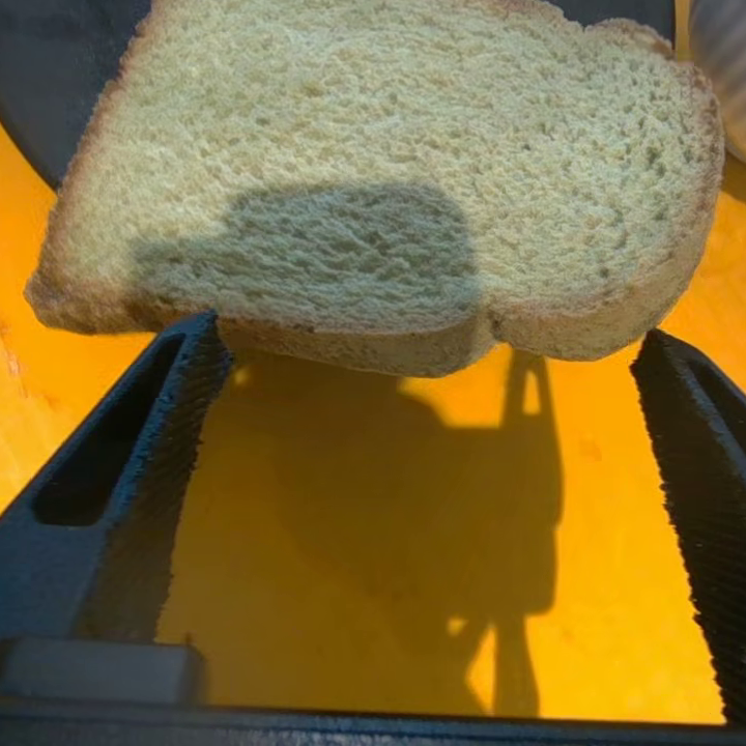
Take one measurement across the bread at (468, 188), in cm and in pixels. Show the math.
Actual size: about 12.7 cm
Opposite edges: (61, 188), (718, 188)
Size in the image = 718 - 61 = 657 px
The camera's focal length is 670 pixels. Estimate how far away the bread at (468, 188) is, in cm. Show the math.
Distance = focal length * actual size / size in the image = 670 * 12.7 / 657 = 13.0 cm
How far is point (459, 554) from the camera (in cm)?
18.4
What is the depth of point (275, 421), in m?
0.18
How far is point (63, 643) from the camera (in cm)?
6.1
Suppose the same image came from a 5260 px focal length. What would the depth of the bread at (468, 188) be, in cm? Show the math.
Distance = focal length * actual size / size in the image = 5260 * 12.7 / 657 = 101.7 cm
